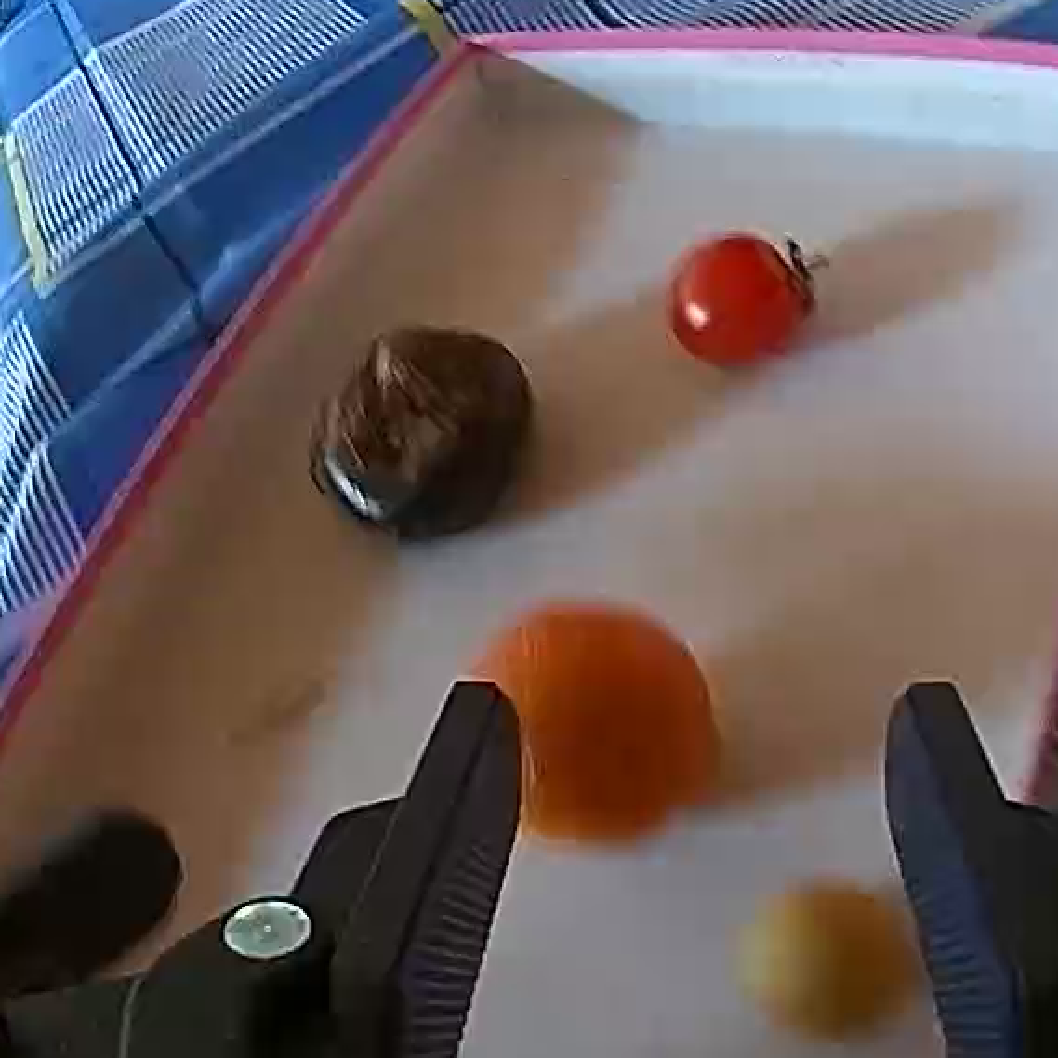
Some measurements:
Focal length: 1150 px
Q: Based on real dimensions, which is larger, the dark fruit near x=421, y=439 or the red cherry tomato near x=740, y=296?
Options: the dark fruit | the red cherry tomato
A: the dark fruit
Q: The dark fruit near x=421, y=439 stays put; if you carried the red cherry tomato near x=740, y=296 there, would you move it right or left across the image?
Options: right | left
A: left
